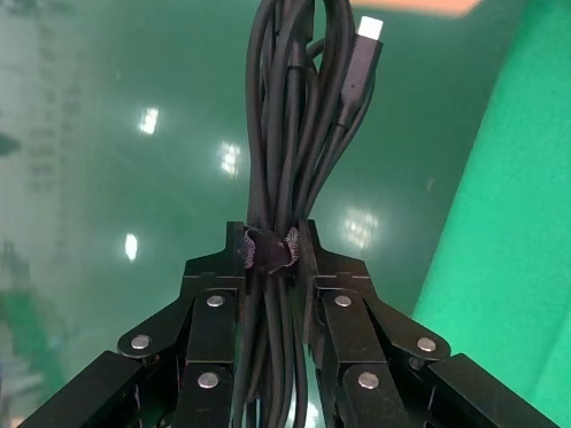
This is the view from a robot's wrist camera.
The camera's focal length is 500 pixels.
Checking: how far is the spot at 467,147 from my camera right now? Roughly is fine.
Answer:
Approx. 414 mm.
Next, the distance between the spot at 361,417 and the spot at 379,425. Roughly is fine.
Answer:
Approx. 3 mm.
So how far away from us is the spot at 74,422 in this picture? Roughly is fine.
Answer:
Approx. 83 mm.
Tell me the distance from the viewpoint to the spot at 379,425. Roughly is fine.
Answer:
Approx. 85 mm.
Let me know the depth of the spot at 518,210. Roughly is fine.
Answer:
Approx. 390 mm.
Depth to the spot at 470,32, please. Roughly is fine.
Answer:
Approx. 406 mm.
